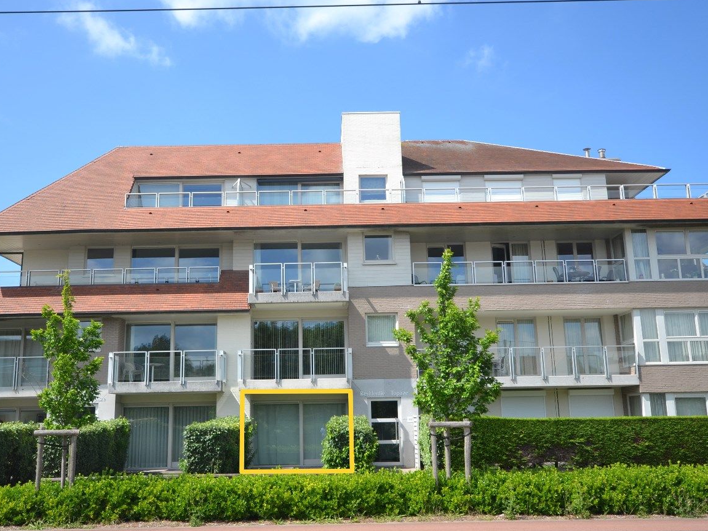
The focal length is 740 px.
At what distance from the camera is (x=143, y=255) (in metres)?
26.7

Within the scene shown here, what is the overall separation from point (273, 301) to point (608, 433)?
36.4 ft

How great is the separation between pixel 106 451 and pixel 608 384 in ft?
51.9

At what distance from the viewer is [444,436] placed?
16137mm

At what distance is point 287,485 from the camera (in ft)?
46.1

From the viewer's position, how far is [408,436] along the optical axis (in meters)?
24.2

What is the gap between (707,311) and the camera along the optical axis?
25263 mm

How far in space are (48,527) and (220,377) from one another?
10487 millimetres

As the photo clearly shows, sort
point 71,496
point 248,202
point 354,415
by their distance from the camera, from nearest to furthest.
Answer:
point 71,496 → point 354,415 → point 248,202

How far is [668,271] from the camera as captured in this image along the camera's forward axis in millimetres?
25838

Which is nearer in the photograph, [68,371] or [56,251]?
[68,371]

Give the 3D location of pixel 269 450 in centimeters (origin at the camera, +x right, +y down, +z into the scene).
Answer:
(-278, 604, 2412)

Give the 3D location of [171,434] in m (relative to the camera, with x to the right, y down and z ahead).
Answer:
(-6.02, 5.58, 24.29)

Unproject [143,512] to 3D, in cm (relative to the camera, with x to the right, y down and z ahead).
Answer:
(-392, 460, 1370)

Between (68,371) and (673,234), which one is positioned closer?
(68,371)

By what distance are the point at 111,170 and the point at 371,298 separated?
490 inches

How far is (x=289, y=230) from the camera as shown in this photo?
84.9 feet

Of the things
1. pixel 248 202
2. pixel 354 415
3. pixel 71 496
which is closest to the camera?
pixel 71 496

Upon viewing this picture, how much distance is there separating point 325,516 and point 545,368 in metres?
13.2

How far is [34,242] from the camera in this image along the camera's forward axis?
26.3 metres

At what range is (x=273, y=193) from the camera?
1080 inches

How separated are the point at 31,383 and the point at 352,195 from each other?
12928 millimetres

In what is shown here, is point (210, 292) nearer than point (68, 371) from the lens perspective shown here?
No
